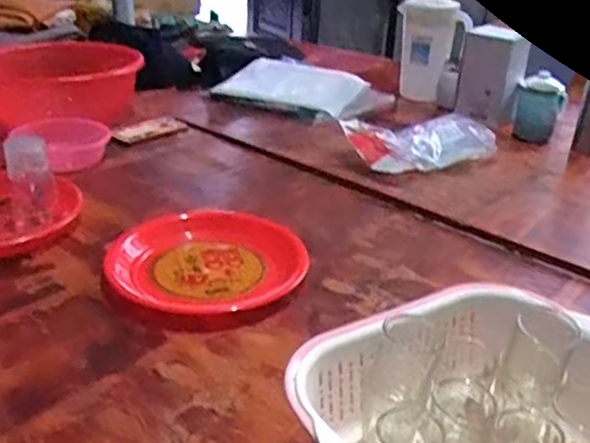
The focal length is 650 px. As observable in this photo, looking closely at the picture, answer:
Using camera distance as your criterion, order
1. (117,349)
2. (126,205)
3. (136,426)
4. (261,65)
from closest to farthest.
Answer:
(136,426) < (117,349) < (126,205) < (261,65)

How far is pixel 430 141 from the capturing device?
1.20 metres

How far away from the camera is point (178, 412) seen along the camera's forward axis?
0.64m

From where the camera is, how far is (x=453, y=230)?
1.01 metres

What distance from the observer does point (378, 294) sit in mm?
836

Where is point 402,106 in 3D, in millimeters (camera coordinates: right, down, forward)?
(271, -288, 1628)

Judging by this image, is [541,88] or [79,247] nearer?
[79,247]

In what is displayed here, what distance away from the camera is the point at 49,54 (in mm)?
1436

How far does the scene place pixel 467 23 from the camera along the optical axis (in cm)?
153.1

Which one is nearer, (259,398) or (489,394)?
(489,394)

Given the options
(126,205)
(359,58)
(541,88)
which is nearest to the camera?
(126,205)

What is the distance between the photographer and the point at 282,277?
84.5cm

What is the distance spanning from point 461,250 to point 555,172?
0.37 m

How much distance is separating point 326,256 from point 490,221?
0.29 meters

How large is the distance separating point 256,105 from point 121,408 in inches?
40.90

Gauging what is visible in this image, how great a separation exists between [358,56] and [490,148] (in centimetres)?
104.5

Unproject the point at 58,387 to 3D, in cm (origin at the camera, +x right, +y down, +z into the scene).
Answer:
(-24.5, 17.1, 67.6)

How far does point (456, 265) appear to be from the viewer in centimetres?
93.4

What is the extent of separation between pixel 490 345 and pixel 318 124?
0.92 meters

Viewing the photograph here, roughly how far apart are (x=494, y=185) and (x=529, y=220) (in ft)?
0.44

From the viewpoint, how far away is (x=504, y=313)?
57.9cm

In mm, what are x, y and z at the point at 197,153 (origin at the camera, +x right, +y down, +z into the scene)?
(-191, -134, 1271)

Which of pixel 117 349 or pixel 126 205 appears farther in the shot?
pixel 126 205
